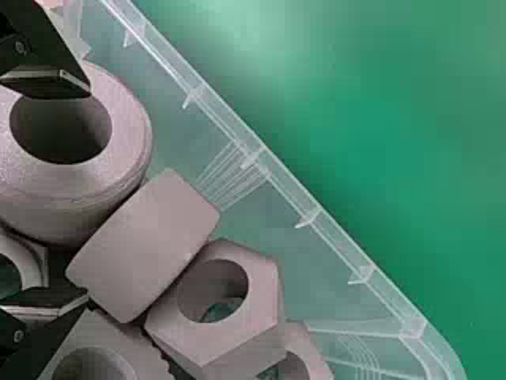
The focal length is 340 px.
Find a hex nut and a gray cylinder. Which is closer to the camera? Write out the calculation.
Hex nut: at (261, 301), depth ~ 21.4 cm
Gray cylinder: at (147, 244), depth ~ 18.9 cm
Compare the depths: 18.9 < 21.4
Closer: gray cylinder
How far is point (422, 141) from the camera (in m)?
0.488
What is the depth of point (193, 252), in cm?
19.6
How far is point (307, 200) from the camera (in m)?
0.196
